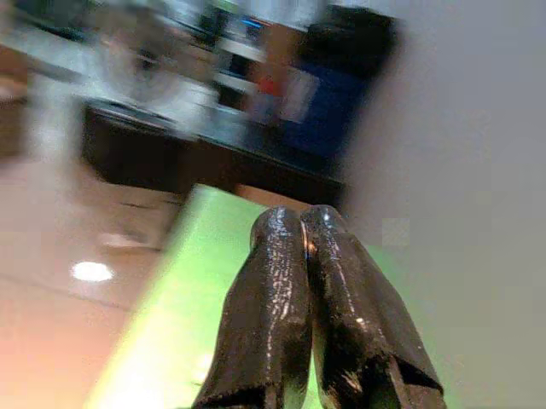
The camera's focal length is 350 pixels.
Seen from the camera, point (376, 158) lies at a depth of 94.7 centimeters.
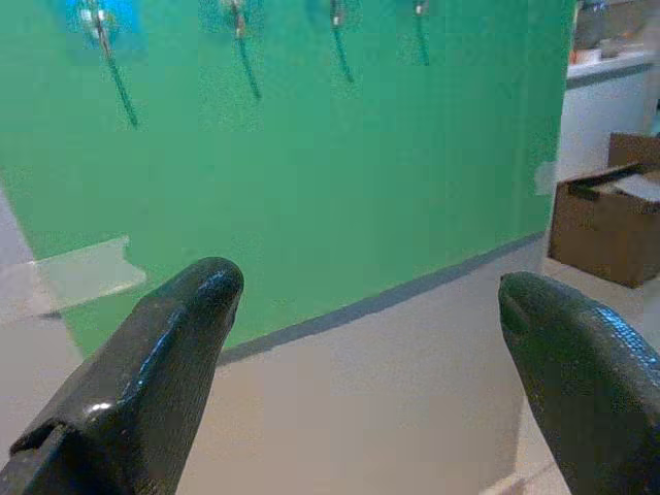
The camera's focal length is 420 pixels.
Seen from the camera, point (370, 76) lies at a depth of 32.7 centimeters.
